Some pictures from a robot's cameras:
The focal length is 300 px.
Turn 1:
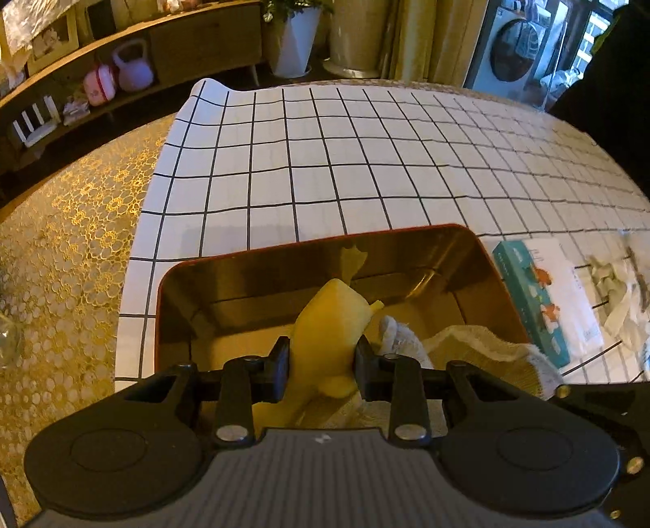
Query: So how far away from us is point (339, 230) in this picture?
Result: about 24.4 cm
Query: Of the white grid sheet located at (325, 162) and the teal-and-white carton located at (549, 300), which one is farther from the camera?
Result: the white grid sheet
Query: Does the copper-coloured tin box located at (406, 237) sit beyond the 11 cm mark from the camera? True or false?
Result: true
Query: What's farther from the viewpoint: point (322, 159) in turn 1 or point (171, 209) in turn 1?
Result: point (322, 159) in turn 1
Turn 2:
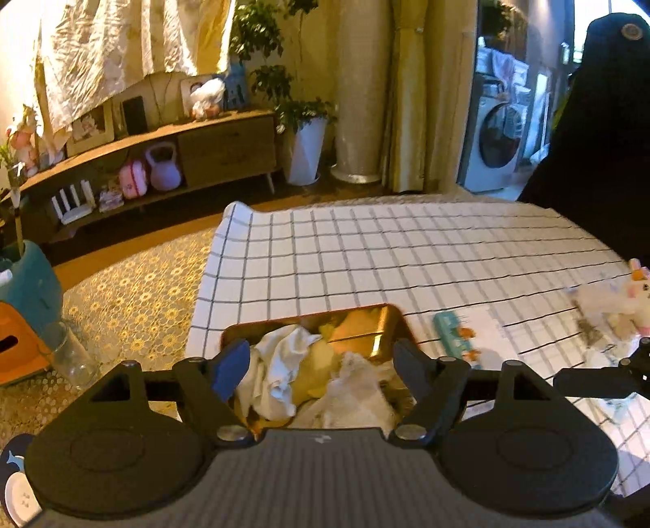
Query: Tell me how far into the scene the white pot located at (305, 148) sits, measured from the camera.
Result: about 162.7 cm
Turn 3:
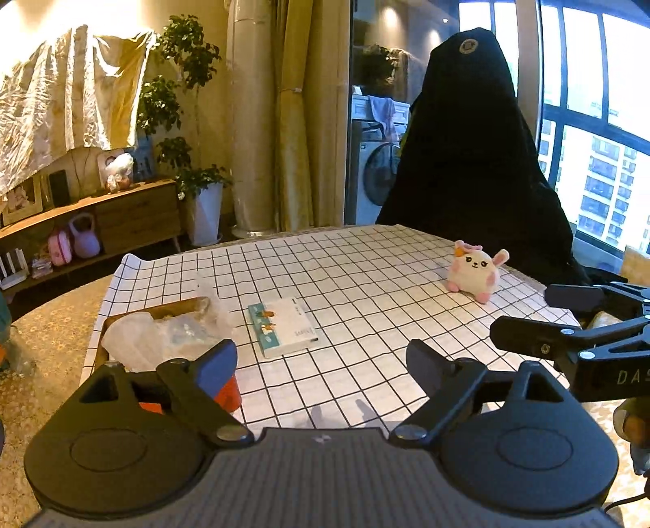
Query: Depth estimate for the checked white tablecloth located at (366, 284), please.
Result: about 61.5 cm
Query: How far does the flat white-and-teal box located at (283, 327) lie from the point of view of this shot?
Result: about 45.7 cm
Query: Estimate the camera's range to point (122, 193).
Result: about 143.9 cm
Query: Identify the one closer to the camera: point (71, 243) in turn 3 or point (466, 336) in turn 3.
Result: point (466, 336) in turn 3
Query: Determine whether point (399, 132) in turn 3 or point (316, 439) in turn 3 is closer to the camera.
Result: point (316, 439) in turn 3
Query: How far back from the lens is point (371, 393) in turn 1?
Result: about 9.2 cm
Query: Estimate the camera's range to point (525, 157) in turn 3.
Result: about 72.9 cm
